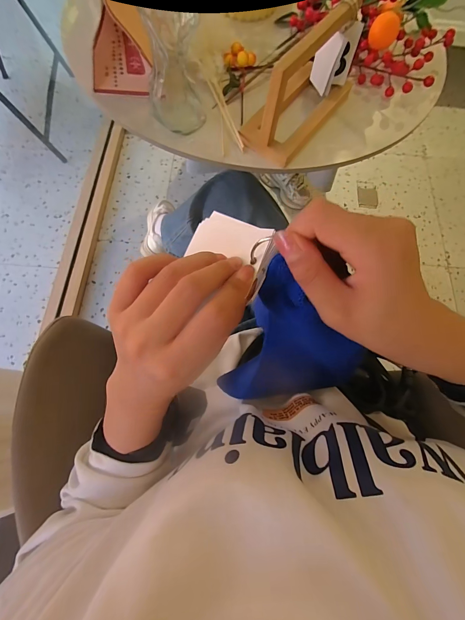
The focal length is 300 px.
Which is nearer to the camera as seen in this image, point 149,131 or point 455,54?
point 149,131

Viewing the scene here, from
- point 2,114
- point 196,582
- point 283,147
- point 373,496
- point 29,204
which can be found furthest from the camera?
point 2,114

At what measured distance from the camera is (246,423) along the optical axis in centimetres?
22.6

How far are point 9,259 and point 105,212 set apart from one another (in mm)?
406

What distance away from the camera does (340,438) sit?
211 mm

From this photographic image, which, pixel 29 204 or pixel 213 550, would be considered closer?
pixel 213 550

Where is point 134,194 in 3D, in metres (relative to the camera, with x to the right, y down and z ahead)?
(-0.425, -0.499, 1.280)

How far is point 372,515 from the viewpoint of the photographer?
0.17m

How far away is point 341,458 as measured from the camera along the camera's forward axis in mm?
198

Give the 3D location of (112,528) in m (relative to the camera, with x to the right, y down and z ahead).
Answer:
(-0.087, 0.158, 0.215)

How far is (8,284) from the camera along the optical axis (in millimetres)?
1116

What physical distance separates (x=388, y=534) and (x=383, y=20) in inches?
26.11

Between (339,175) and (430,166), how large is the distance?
0.47m

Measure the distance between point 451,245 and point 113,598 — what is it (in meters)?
1.52

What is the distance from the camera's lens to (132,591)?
0.14 metres

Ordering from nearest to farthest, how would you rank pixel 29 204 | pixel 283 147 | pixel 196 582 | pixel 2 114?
pixel 196 582 → pixel 283 147 → pixel 29 204 → pixel 2 114

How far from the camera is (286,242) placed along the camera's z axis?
0.533 ft

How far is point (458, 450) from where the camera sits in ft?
0.73

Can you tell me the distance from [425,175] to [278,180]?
0.74 meters

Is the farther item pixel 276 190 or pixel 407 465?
pixel 276 190

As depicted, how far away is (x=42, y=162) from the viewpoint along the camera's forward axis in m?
1.34

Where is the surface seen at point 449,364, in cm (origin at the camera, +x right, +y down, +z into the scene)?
(15.1, 3.8, 20.6)

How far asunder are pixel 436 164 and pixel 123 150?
149.5 cm
